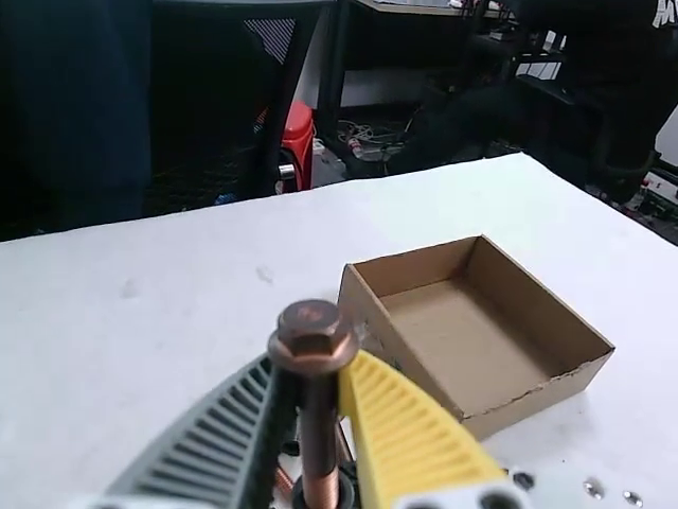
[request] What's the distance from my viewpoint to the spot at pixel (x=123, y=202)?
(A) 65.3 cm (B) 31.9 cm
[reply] (A)
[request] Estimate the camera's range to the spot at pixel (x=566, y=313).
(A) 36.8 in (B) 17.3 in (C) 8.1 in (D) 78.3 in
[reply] (B)
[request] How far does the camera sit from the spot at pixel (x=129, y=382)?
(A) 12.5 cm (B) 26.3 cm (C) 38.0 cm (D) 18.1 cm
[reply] (C)
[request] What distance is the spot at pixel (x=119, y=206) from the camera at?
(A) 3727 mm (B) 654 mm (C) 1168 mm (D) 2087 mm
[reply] (B)
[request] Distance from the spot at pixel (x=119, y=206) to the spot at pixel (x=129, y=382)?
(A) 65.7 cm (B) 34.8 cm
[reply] (B)
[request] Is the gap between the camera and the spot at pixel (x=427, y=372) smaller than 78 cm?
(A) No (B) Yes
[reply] (B)
